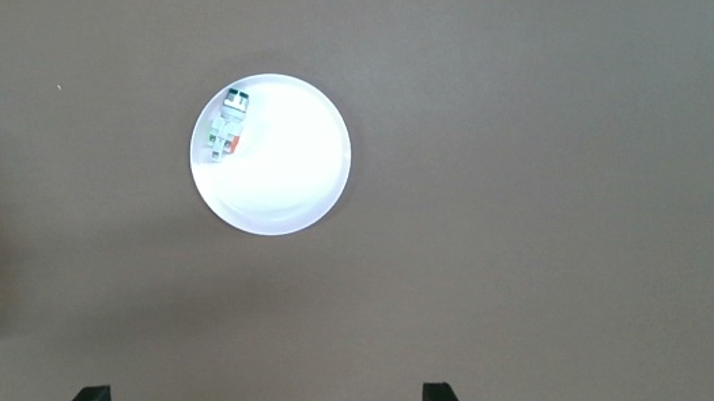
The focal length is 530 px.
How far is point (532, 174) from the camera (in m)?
0.627
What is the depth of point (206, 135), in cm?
59.9
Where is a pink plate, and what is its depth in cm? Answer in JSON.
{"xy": [286, 167], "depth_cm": 61.8}
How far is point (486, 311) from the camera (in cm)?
64.8
